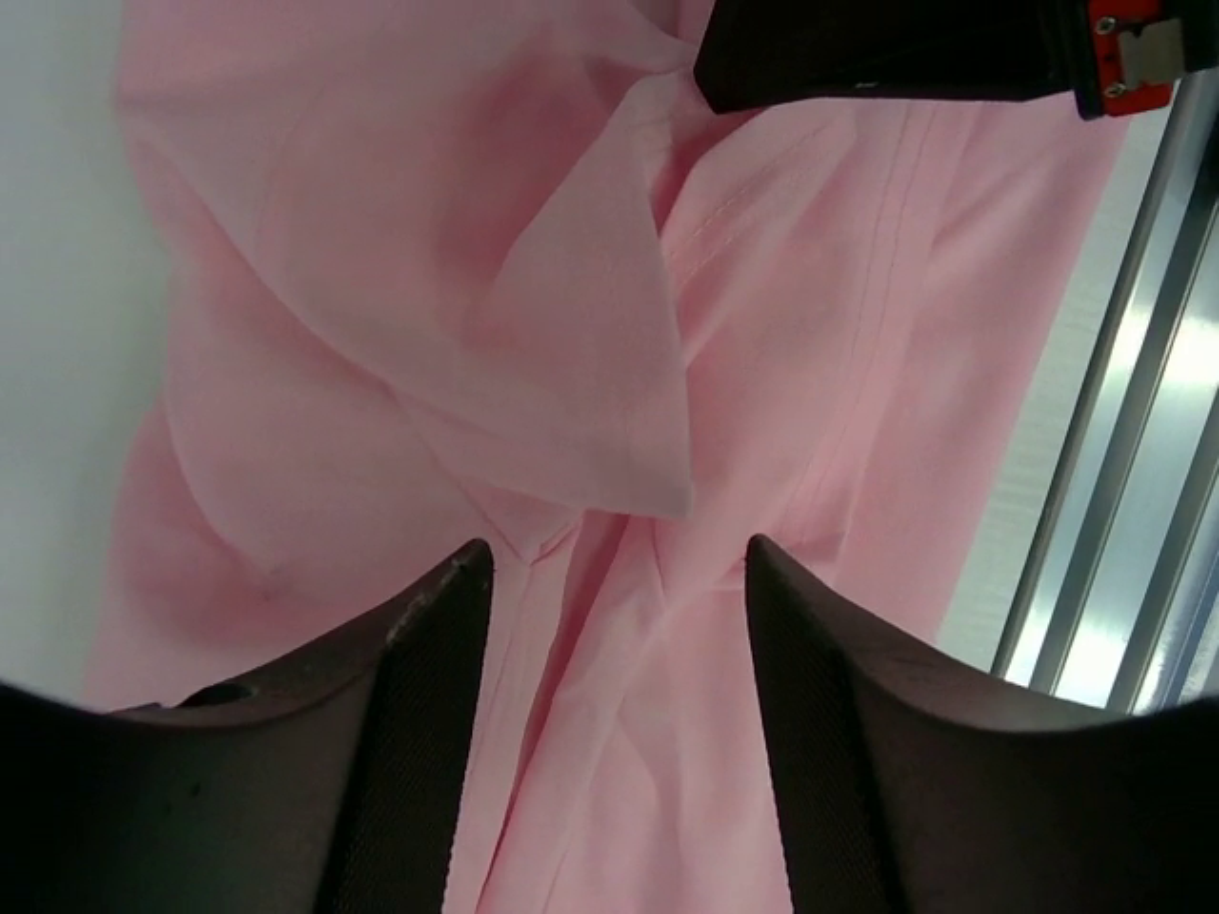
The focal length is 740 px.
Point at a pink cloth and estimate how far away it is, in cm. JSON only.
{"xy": [536, 305], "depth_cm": 18.3}
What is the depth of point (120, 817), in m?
0.044
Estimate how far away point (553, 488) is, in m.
0.189
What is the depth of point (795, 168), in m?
0.198
